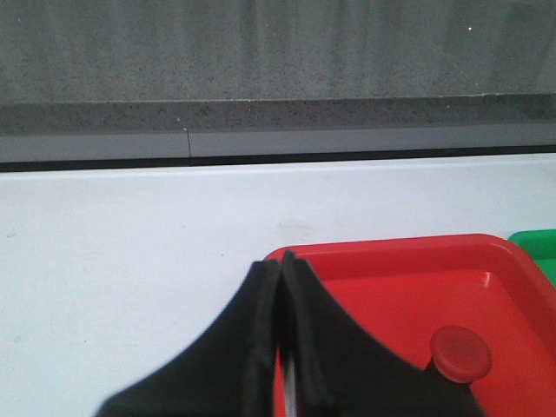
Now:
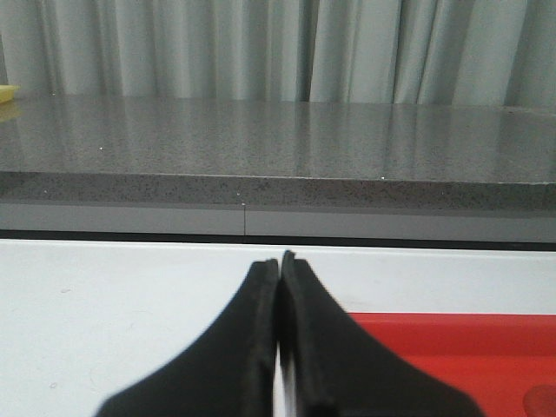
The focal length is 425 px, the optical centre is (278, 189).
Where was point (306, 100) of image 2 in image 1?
out of view
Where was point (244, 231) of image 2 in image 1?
[189, 154]
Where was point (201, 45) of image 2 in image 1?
out of view
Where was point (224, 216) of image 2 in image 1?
[166, 141]
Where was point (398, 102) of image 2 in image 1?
out of view
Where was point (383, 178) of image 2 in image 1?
[327, 97]
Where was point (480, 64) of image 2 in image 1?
out of view
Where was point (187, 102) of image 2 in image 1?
out of view
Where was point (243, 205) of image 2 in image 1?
[185, 130]
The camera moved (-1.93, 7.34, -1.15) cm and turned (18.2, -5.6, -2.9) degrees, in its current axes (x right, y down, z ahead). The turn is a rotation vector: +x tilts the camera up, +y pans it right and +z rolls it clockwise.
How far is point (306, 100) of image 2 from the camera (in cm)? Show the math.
Same point in image 1: out of view, so can't triangulate
Estimated depth ≈ 116.0 cm
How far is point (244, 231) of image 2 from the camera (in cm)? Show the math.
Same point in image 1: (189, 154)
Lens distortion: small
With the camera's turn undone = (189, 154) rotated by (-18.2, 5.6, 2.9) degrees = (229, 287)
Shift in y = 287 − 231 = 56 px
Pixels from centre = 287 − 189 = 98 px
Depth = (focal length × move down − pixels from centre × move ahead) / shift = (425 × 7.34 − 98 × (-1.15)) / 56 = (3119.5 − (-112.7)) / 56 = 3232.2 / 56 = 57.7 cm
